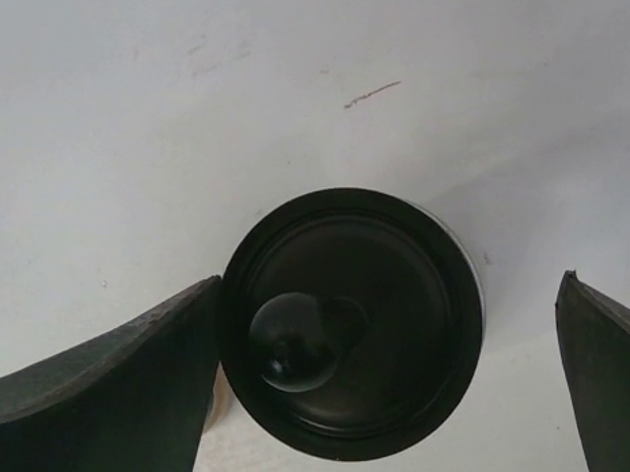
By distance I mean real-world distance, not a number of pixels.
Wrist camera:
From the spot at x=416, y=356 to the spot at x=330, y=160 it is 136 mm.
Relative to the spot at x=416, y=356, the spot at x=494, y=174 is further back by 103 mm.
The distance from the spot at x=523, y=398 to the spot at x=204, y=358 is 141 mm.
